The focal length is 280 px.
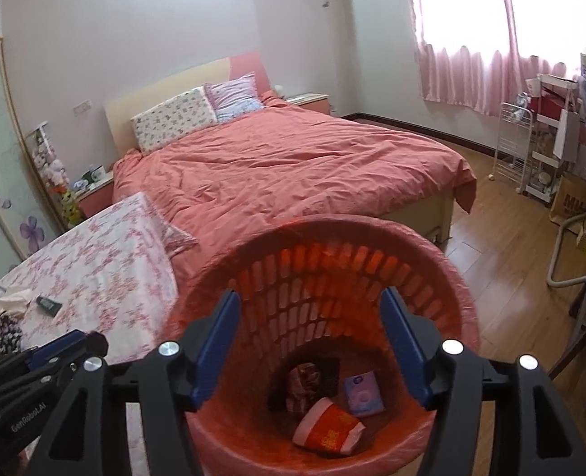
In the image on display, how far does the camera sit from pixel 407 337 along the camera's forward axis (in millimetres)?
84

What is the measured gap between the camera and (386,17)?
1.966 meters

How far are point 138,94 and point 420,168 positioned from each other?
224.8 centimetres

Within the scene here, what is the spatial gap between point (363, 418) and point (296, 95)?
290.9 centimetres

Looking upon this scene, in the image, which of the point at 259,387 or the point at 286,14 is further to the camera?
the point at 286,14

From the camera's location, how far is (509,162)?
163.3cm

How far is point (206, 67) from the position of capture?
2043 millimetres

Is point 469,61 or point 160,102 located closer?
point 469,61

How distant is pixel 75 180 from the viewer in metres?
1.949

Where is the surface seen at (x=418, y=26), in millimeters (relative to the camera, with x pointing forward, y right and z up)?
(1705, 1067, 1842)

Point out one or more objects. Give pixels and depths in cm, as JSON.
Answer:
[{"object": "orange slatted trash basket", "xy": [444, 289], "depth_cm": 22.3}, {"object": "dark wrapper", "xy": [304, 384], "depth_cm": 37.0}, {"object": "red-and-white paper cup", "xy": [329, 427], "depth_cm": 32.7}, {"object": "purple packet", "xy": [362, 395], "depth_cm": 37.5}]

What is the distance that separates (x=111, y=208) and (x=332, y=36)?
303.0 centimetres

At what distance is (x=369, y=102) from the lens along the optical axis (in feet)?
9.237

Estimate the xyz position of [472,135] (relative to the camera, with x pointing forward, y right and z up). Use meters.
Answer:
(1.921, 1.545, 0.890)

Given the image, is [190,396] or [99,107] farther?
[99,107]

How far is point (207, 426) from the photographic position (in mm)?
168

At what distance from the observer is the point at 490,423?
22.13 inches

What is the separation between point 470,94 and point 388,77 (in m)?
0.984
